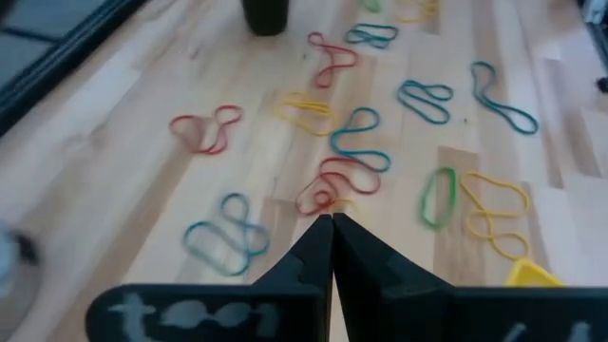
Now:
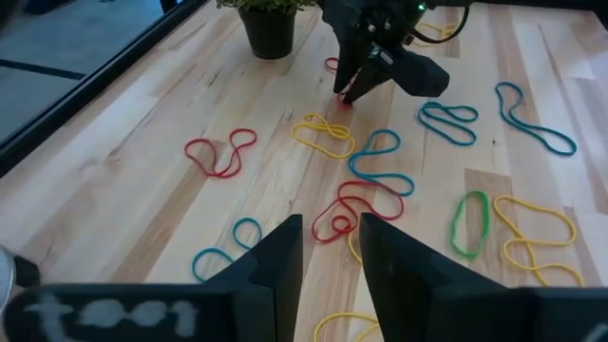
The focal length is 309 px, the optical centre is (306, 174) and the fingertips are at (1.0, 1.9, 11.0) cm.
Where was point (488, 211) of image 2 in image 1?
[456, 185]
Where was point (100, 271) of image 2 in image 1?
[94, 246]
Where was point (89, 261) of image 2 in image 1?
[84, 238]
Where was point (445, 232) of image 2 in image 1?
[416, 204]
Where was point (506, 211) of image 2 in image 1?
[471, 185]
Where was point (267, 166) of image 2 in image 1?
[253, 143]
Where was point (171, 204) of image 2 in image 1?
[160, 181]
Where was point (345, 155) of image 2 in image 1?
[327, 132]
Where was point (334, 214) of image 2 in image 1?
[316, 189]
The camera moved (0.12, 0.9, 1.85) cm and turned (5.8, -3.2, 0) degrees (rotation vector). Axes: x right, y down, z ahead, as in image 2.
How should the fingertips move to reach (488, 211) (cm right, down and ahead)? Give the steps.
Match in image 1: (456, 185)
Lens distortion: small
Without the rotation = (456, 185) rotated by (-5.8, 3.2, 0) degrees = (479, 217)
Parallax in x = 479 - 488 = -9 px, too small to triangulate
Estimated depth ≈ 29.5 cm
Right of the camera ≈ 17.6 cm
Down from the camera ≈ 3.6 cm
Offset = (right, down, depth) - fingertips = (17.6, 3.6, 29.5) - (1.0, 1.9, 11.0) = (16.6, 1.7, 18.5) cm
Between the fingers? no
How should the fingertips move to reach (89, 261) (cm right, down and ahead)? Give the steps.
Match in image 1: (84, 238)
Lens distortion: small
Without the rotation = (84, 238) rotated by (-5.8, 3.2, 0) degrees = (104, 268)
Parallax in x = 104 - 89 = 15 px
Pixels from centre = 104 - 306 = -202 px
Depth = (focal length × move right - pixels from centre × move ahead) / parallax = (309 × 0.12 - (-202) × 1.85) / 15 = (37.08 - (-373.7)) / 15 = 410.78 / 15 = 27.4 cm
Right of the camera ≈ -19.5 cm
Down from the camera ≈ 7.9 cm
Offset = (right, down, depth) - fingertips = (-19.5, 7.9, 27.4) - (1.0, 1.9, 11.0) = (-20.5, 6.0, 16.4) cm
Between the fingers? no
